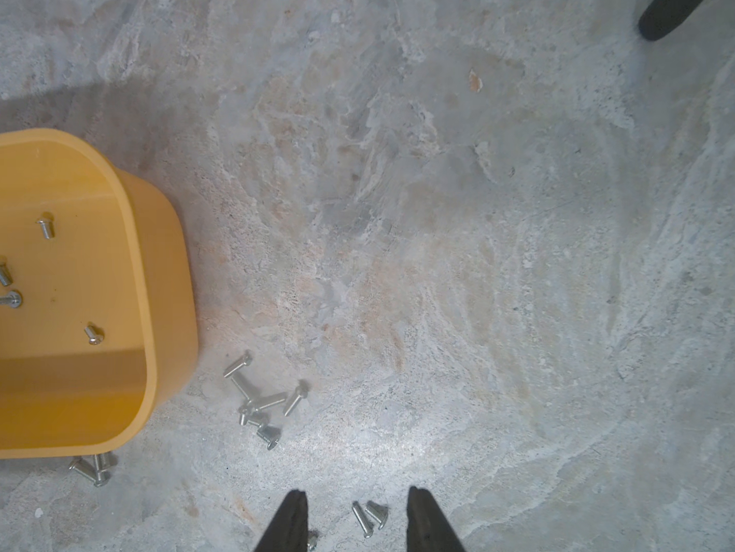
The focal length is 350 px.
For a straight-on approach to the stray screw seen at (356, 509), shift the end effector 0.00 metres to the left and 0.15 metres down.
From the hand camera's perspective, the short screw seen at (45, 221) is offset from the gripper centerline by 0.03 metres up.
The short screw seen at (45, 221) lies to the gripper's left.
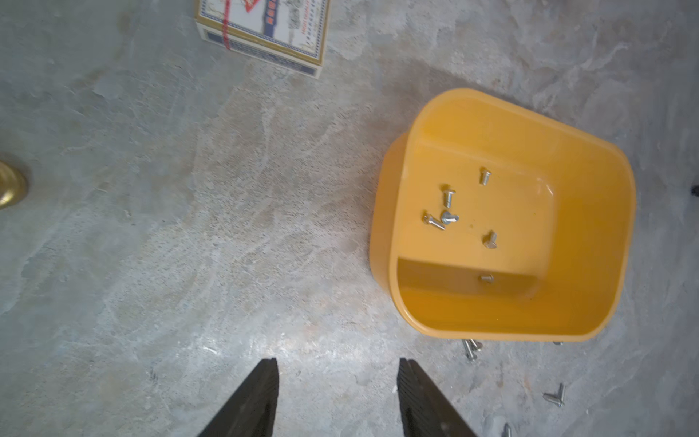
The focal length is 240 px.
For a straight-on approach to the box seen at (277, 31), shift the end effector 0.04 metres to the left and 0.13 metres up.
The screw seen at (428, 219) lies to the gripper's right.
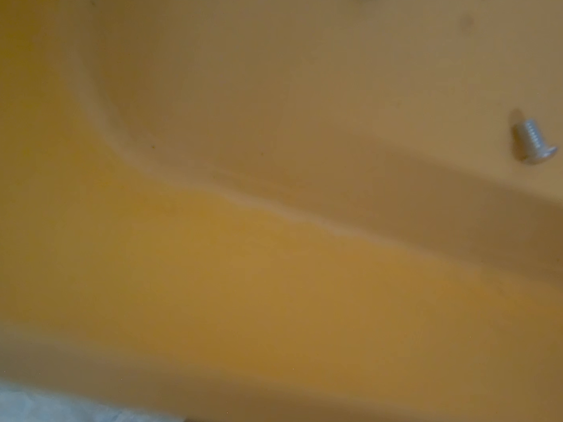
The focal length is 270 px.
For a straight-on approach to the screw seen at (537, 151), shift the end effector 0.08 metres to the right and 0.07 metres up.
